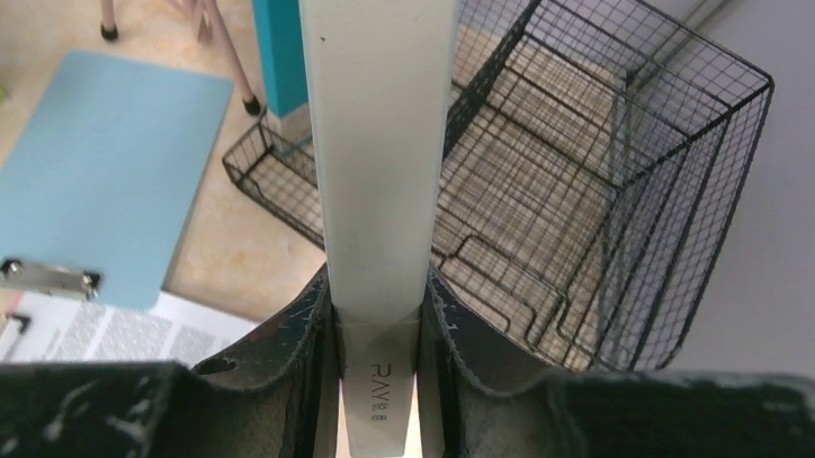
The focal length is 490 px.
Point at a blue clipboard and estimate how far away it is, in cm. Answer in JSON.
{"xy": [90, 195], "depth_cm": 54.9}
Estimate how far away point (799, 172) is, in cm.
42.7
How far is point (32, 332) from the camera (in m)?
0.481
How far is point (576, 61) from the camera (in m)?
0.735
